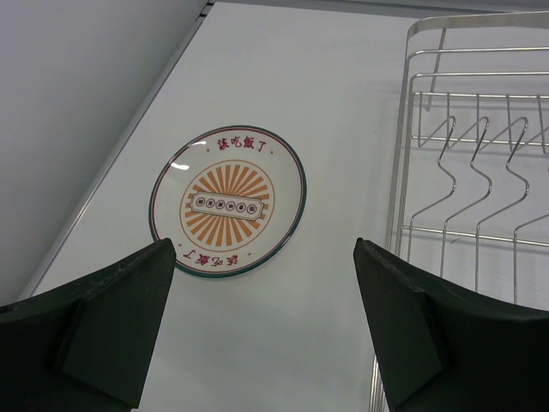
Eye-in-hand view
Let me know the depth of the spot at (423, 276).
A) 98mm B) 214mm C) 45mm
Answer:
A) 98mm
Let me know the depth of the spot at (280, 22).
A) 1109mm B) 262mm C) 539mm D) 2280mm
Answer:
C) 539mm
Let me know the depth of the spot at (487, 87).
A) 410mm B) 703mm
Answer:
A) 410mm
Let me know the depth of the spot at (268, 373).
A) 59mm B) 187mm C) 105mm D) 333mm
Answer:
D) 333mm
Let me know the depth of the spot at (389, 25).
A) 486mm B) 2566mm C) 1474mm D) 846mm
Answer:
A) 486mm
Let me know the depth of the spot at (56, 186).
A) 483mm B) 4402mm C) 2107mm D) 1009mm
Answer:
A) 483mm
